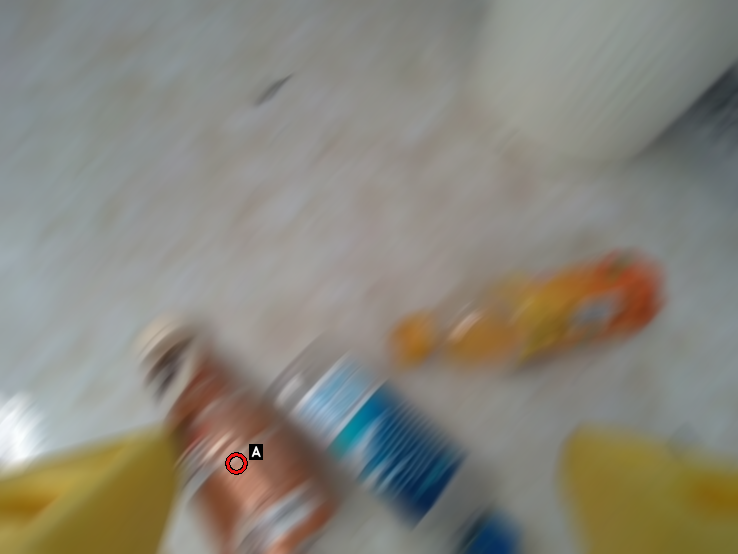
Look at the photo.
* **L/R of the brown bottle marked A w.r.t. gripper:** left
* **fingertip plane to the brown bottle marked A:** 10 cm
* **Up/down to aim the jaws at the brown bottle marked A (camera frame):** down
